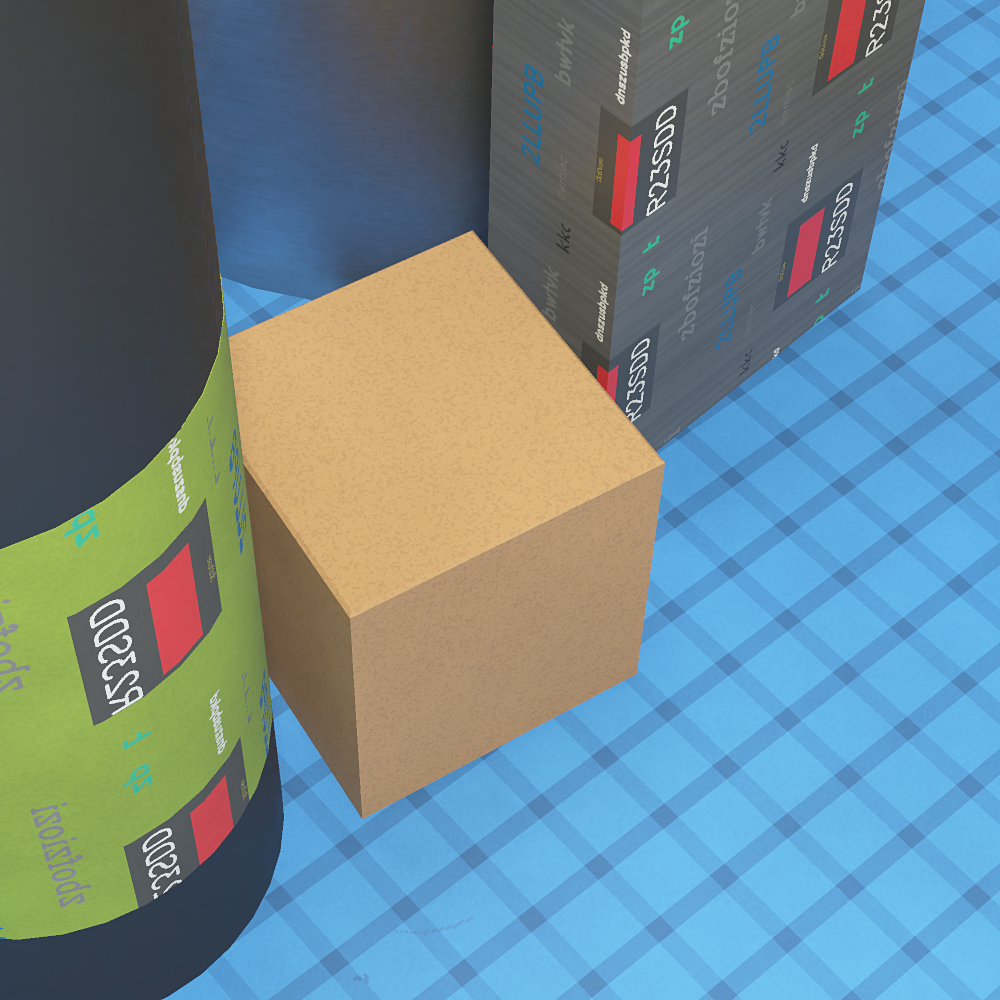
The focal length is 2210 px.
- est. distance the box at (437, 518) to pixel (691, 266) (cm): 9.4
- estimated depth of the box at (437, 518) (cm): 40.3
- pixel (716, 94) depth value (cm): 42.3
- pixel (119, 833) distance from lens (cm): 37.2
